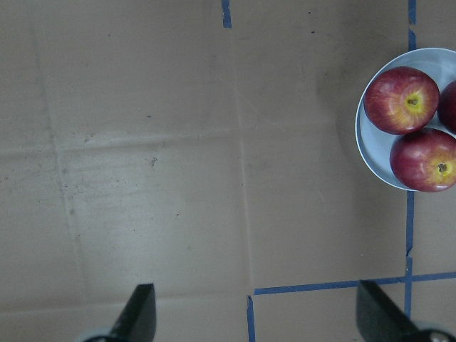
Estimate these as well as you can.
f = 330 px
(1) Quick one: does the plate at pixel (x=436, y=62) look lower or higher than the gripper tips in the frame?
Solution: higher
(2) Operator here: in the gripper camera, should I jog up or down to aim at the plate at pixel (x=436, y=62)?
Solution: up
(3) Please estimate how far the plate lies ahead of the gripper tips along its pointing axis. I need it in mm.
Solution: 285
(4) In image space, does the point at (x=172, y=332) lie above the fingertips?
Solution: no
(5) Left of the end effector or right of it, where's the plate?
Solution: right
